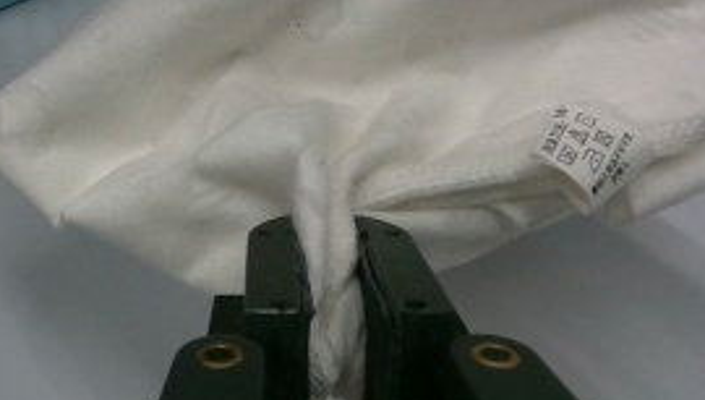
Give the pixel coordinates of the cloth.
325,267
Tell me how far into the scene the spot at 306,142 sits, measured from the camera. Use metres. Answer in a sentence.
The estimated depth of the spot at 306,142 from the camera is 0.11 metres.
Give an estimate of the distance between the spot at 596,132 and the spot at 327,267. Use metres. Answer in a sentence.
The estimated distance from the spot at 327,267 to the spot at 596,132 is 0.06 metres.
Give a pixel on a small white label, and its distance along the optical axis in metres.
586,152, 0.11 metres
